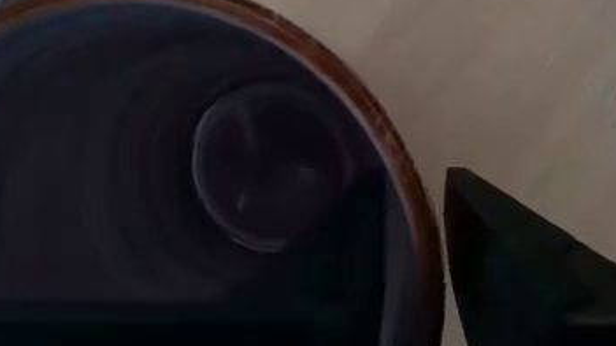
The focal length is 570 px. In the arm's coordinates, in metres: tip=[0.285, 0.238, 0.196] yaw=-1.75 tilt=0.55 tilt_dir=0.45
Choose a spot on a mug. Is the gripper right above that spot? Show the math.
Mug: at (127, 218)
Going straight down, the gripper lands at: (427, 197)
Offset right in the image ≈ -0.082 m
Offset up in the image ≈ -0.009 m
Image right, in the arm's axes = (cos(yaw), sin(yaw)) = (cos(-1.75), sin(-1.75)) = (-0.178, -0.984)
Image up, in the arm's axes = (-sin(yaw), cos(yaw)) = (0.984, -0.178)
Move = offset right × image right + offset up × image up = -0.082 × (-0.178, -0.984) + (-0.009) × (0.984, -0.178) = (0.006, 0.082) m
Goal = tip + move = (0.285, 0.238) + (0.006, 0.082) = (0.291, 0.320) m
Length of the move = √(0.006² + 0.082²) = 0.082 m
Lined up (within 0.02 m)? 0.082 ≥ 0.02, so no
